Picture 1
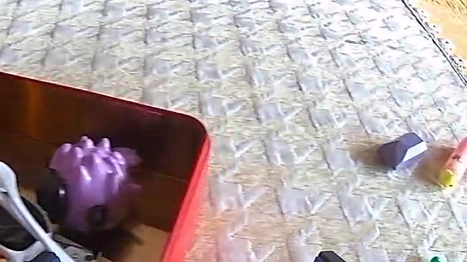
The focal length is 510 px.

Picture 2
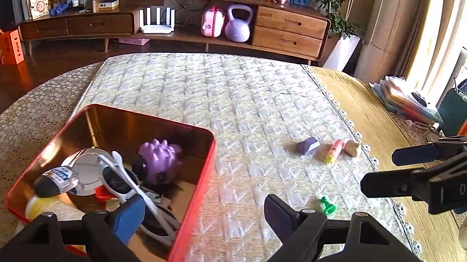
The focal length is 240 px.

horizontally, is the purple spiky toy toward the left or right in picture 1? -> Left.
